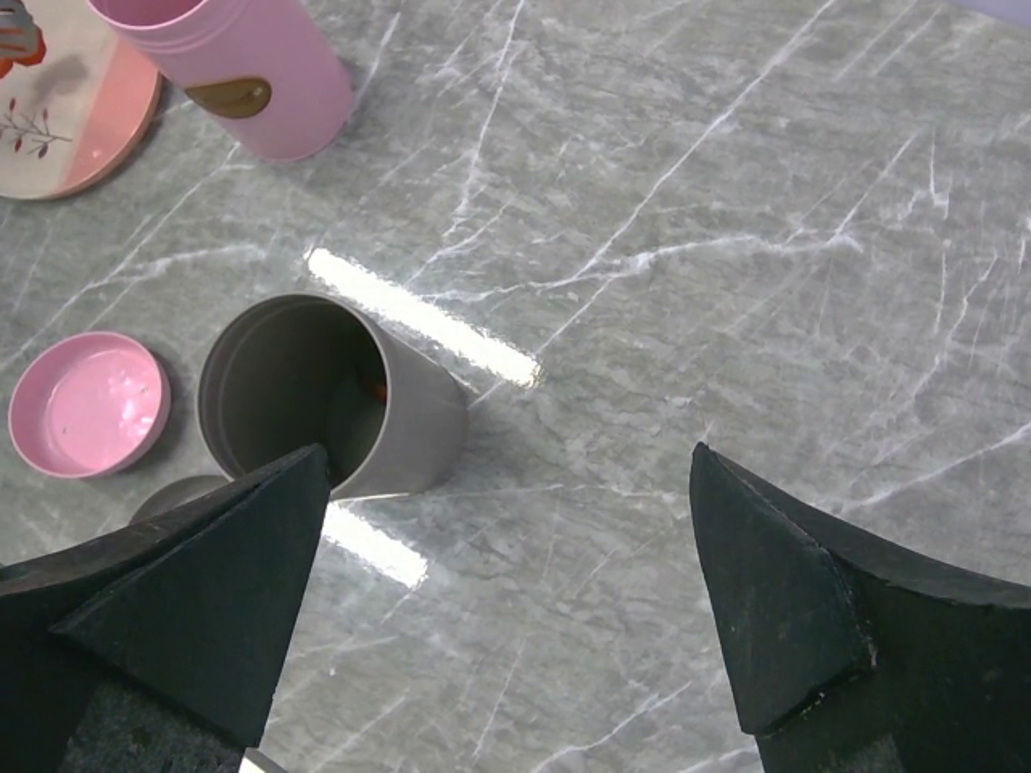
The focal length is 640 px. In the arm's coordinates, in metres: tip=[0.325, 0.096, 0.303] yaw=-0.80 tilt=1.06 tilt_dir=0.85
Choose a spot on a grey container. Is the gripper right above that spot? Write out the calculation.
Grey container: pixel (331, 405)
Going straight down, the gripper lands at: (586, 483)
Offset right in the picture ≈ -0.184 m
Offset up in the picture ≈ 0.057 m
Picture right, in the arm's axes = (cos(yaw), sin(yaw)) = (cos(-0.80), sin(-0.80)) = (0.697, -0.717)
Picture up, in the arm's axes = (-sin(yaw), cos(yaw)) = (0.717, 0.697)
Move = offset right × picture right + offset up × picture up = -0.184 × (0.697, -0.717) + 0.057 × (0.717, 0.697) = (-0.087, 0.172) m
New position = tip + move = (0.325, 0.096) + (-0.087, 0.172) = (0.238, 0.268) m
Length of the move = √((-0.087)² + 0.172²) = 0.193 m
Lined up (within 0.02 m)? 0.193 ≥ 0.02, so no
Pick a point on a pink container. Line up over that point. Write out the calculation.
Pink container: pixel (260, 73)
Going straight down, the gripper lands at: (586, 483)
Offset right in the picture ≈ -0.203 m
Offset up in the picture ≈ 0.264 m
Picture right, in the arm's axes = (cos(yaw), sin(yaw)) = (cos(-0.80), sin(-0.80)) = (0.697, -0.717)
Picture up, in the arm's axes = (-sin(yaw), cos(yaw)) = (0.717, 0.697)
Move = offset right × picture right + offset up × picture up = -0.203 × (0.697, -0.717) + 0.264 × (0.717, 0.697) = (0.048, 0.330) m
New position = tip + move = (0.325, 0.096) + (0.048, 0.330) = (0.373, 0.426) m
Length of the move = √(0.048² + 0.330²) = 0.333 m
Already lined up (within 0.02 m)? 0.333 ≥ 0.02, so no
